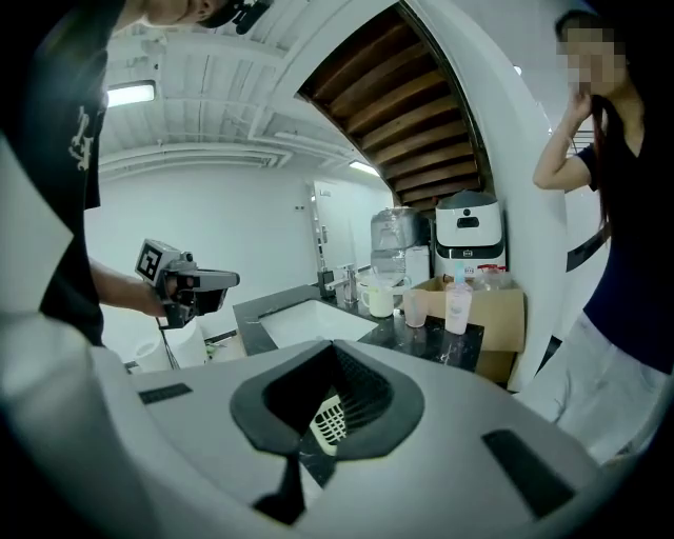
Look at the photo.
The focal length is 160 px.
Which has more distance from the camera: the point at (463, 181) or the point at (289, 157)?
point at (289, 157)

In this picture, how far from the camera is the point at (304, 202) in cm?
285

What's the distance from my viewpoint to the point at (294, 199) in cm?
271

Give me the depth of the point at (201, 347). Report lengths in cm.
140

